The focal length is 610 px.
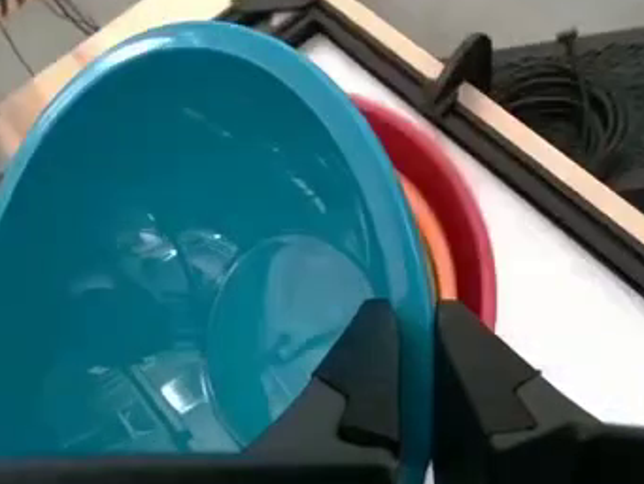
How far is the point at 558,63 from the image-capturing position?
0.74 metres

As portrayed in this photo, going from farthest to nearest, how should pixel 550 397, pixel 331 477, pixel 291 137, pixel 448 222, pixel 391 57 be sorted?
pixel 391 57 > pixel 448 222 > pixel 291 137 > pixel 550 397 > pixel 331 477

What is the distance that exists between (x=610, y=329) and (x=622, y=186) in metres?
0.37

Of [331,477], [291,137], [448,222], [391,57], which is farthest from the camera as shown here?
[391,57]

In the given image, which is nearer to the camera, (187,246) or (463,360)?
(463,360)

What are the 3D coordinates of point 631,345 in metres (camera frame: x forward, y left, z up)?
(0.365, -0.186, -0.062)

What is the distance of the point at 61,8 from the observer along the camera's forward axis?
1877 millimetres

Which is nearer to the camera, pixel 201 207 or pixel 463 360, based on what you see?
pixel 463 360

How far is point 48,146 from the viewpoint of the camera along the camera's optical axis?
151 mm

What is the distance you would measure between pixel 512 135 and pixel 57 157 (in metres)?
0.35

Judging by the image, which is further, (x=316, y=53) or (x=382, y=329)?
(x=316, y=53)

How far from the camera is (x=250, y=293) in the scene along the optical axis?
162 mm

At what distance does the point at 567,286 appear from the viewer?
388mm

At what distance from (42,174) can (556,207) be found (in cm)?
33.3

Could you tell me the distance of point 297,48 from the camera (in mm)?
514

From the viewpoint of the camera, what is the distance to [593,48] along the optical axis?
775mm

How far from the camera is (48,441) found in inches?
6.14

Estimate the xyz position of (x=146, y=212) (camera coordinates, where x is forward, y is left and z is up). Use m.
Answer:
(0.166, 0.047, 0.008)

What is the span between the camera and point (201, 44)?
127 millimetres

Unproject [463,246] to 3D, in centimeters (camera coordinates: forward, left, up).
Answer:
(31.4, -7.3, -0.2)

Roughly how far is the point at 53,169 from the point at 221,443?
82 millimetres

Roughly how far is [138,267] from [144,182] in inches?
0.96

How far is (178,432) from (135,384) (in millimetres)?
18
